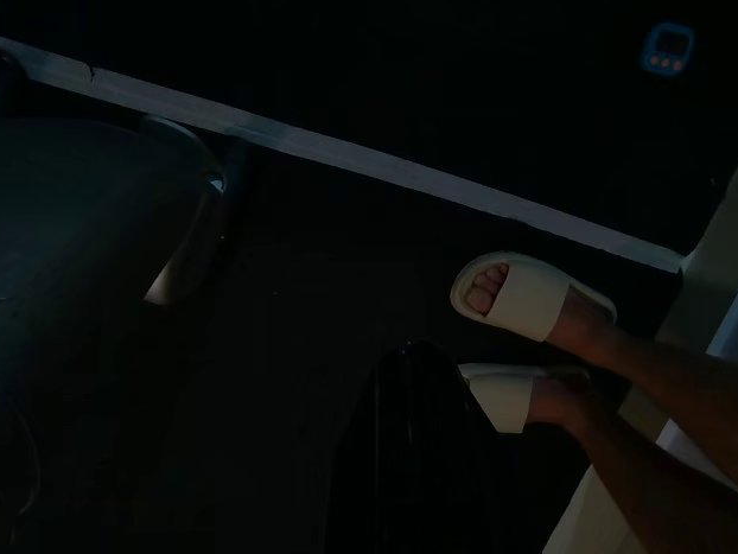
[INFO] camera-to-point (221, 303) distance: 64 centimetres.
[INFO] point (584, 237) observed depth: 68 centimetres.
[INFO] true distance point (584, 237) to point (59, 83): 70 centimetres.
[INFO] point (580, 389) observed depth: 68 centimetres.
